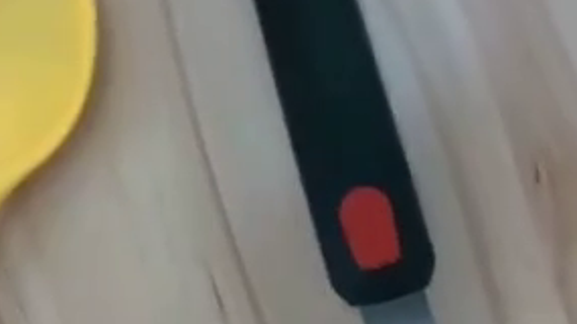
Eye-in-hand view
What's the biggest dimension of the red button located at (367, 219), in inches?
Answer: Maybe 0.8 in.
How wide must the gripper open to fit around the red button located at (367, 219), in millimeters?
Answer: Around 11 mm across.
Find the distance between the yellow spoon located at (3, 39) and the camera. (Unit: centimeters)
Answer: It's 16.0 cm away.
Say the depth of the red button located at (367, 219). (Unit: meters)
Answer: It's about 0.155 m away.
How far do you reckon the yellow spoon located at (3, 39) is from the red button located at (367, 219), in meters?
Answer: approx 0.100 m
